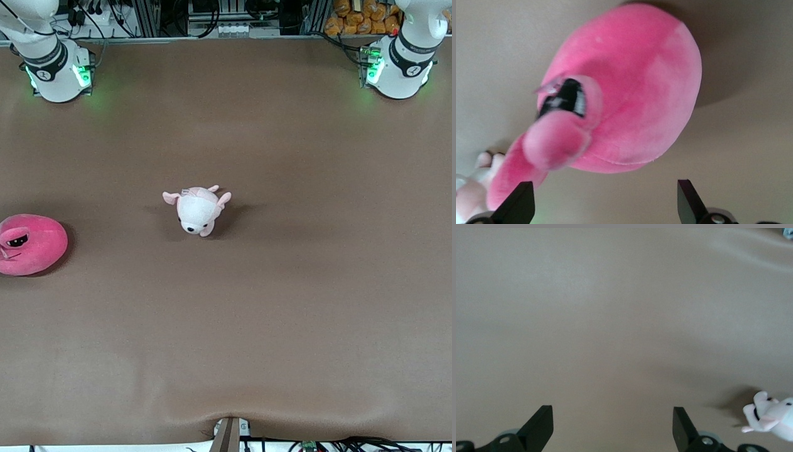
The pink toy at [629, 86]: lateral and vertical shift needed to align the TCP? Right 1.6 centimetres, up 6.5 centimetres.
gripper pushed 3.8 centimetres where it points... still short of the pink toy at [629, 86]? No.
